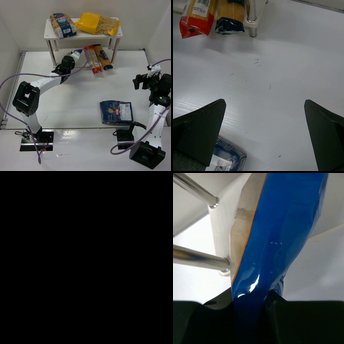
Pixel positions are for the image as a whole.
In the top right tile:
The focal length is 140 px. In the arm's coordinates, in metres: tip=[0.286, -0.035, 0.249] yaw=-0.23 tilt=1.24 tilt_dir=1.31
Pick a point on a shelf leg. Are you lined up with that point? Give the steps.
Shelf leg: at (252, 18)
Going straight down, the gripper lands at: (262, 124)
Error right in the image ≈ -0.033 m
Error up in the image ≈ 0.276 m
Image right, in the arm's axes = (cos(yaw), sin(yaw)) = (cos(-0.23), sin(-0.23)) = (0.974, -0.228)
Image up, in the arm's axes = (-sin(yaw), cos(yaw)) = (0.228, 0.974)
Move = error right · image right + error up · image up = -0.033 · (0.974, -0.228) + 0.276 · (0.228, 0.974) = (0.031, 0.276) m
New position = tip + move = (0.286, -0.035) + (0.031, 0.276) = (0.317, 0.241) m
Distance to move = √(0.031² + 0.276²) = 0.278 m
Lined up (within 0.02 m)? 0.278 ≥ 0.02, so no
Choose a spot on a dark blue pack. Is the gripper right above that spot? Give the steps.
Dark blue pack: at (225, 160)
Going straight down, the gripper lands at: (262, 124)
Error right in the image ≈ -0.069 m
Error up in the image ≈ -0.077 m
Image right, in the arm's axes = (cos(yaw), sin(yaw)) = (cos(-0.23), sin(-0.23)) = (0.974, -0.228)
Image up, in the arm's axes = (-sin(yaw), cos(yaw)) = (0.228, 0.974)
Move = error right · image right + error up · image up = -0.069 · (0.974, -0.228) + (-0.077) · (0.228, 0.974) = (-0.085, -0.059) m
New position = tip + move = (0.286, -0.035) + (-0.085, -0.059) = (0.201, -0.094) m
Distance to move = √((-0.085)² + (-0.059)²) = 0.103 m
Lined up (within 0.02 m)? 0.103 ≥ 0.02, so no
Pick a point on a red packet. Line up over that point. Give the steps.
Red packet: at (196, 18)
Going straight down, the gripper lands at: (262, 124)
Error right in the image ≈ -0.174 m
Error up in the image ≈ 0.247 m
Image right, in the arm's axes = (cos(yaw), sin(yaw)) = (cos(-0.23), sin(-0.23)) = (0.974, -0.228)
Image up, in the arm's axes = (-sin(yaw), cos(yaw)) = (0.228, 0.974)
Move = error right · image right + error up · image up = -0.174 · (0.974, -0.228) + 0.247 · (0.228, 0.974) = (-0.113, 0.280) m
New position = tip + move = (0.286, -0.035) + (-0.113, 0.280) = (0.173, 0.245) m
Distance to move = √((-0.113)² + 0.280²) = 0.302 m
Lined up already (within 0.02 m)? 0.302 ≥ 0.02, so no
